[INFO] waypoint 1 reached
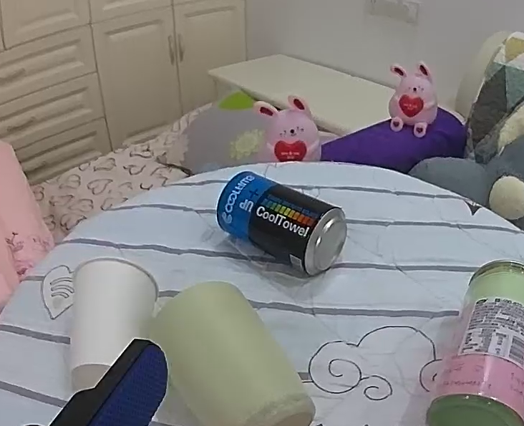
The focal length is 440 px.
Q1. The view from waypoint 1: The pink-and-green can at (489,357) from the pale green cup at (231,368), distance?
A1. Looks like 154 millimetres.

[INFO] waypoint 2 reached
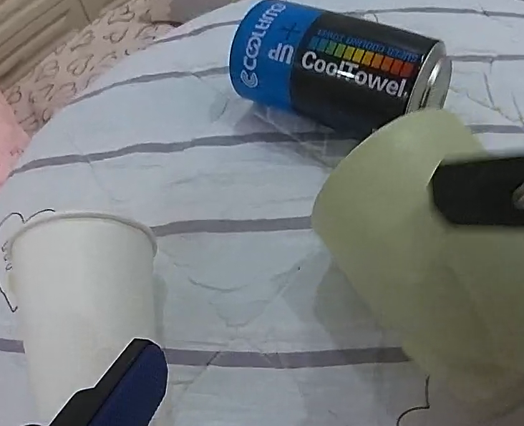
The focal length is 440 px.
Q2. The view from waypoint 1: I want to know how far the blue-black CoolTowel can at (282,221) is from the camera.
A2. Somewhere near 380 millimetres.

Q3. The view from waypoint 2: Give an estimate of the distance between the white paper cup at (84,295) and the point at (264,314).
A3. 82 millimetres

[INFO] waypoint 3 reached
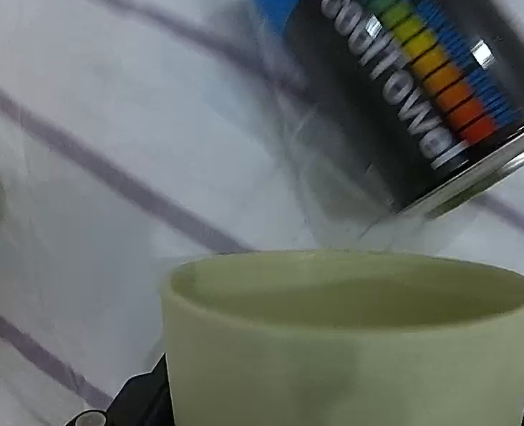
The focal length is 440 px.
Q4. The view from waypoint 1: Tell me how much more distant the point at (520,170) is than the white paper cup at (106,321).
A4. It's 496 millimetres farther away.

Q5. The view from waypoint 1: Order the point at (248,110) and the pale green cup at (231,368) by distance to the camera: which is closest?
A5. The pale green cup at (231,368) sits closer.

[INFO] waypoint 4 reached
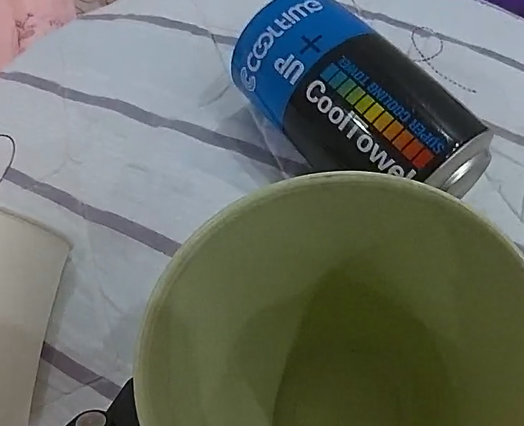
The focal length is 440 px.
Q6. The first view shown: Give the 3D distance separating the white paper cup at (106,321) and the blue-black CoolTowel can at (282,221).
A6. approx 171 millimetres

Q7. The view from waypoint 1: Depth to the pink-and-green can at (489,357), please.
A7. Estimated at 228 millimetres.

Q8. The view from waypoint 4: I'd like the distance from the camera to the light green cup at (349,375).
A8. The camera is 126 millimetres from the light green cup at (349,375).

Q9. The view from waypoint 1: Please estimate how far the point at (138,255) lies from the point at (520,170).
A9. Somewhere around 752 millimetres.

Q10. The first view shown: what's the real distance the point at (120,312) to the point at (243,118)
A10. approx 1087 millimetres

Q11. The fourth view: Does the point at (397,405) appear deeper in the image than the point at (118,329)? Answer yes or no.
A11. No.

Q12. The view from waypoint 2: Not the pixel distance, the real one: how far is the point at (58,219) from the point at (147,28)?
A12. About 1197 millimetres, straight-line.

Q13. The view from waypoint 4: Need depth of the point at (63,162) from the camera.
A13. Close to 220 millimetres.

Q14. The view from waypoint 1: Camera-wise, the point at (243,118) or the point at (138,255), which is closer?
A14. The point at (138,255) is in front.

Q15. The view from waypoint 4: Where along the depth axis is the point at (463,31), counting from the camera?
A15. That's 251 millimetres.

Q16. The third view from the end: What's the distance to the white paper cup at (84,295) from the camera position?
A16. Approximately 157 millimetres.

